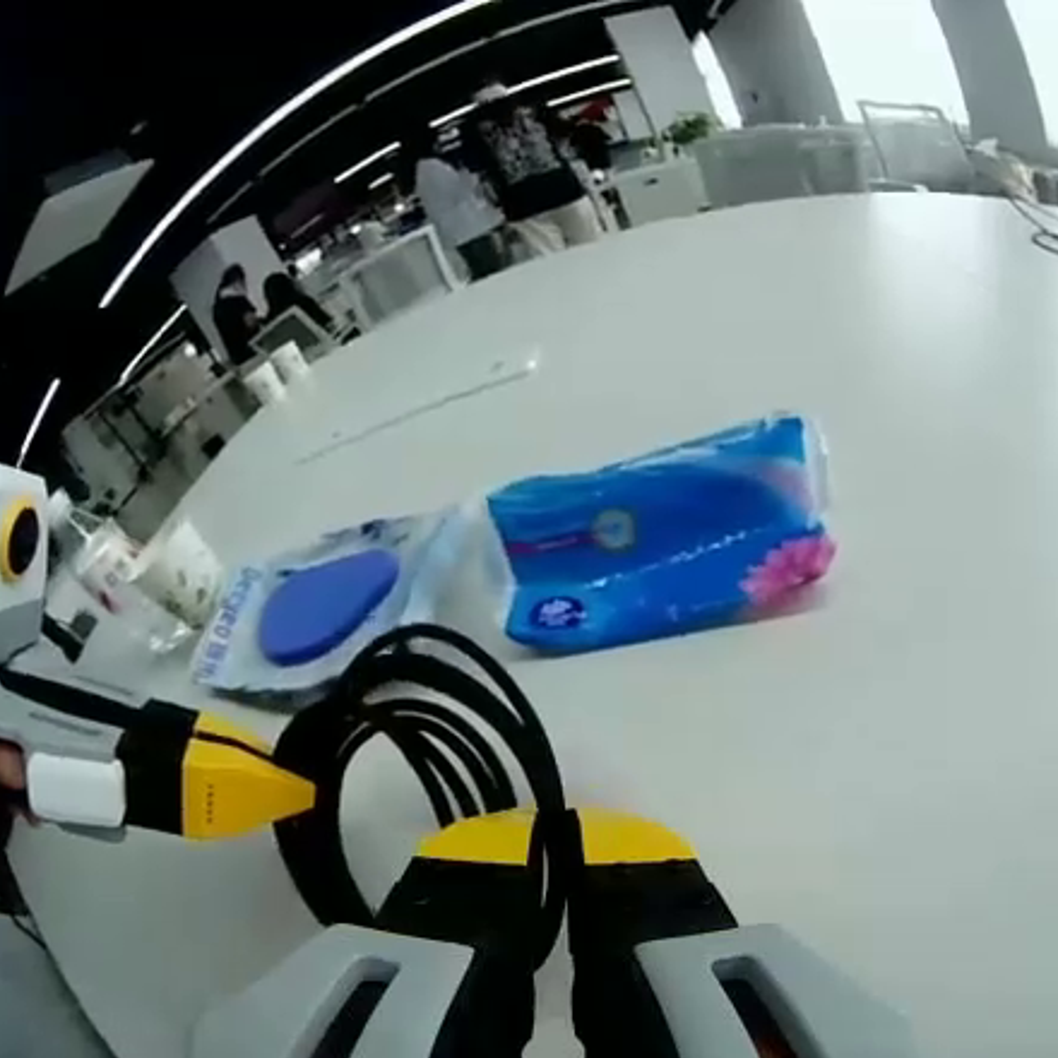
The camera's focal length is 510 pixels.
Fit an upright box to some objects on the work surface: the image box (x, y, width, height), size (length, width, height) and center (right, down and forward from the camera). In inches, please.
blue tissue pack: [488, 414, 346, 238]; [5.3, 2.5, 1.5]; [2.1, 0.1, 7.4] in

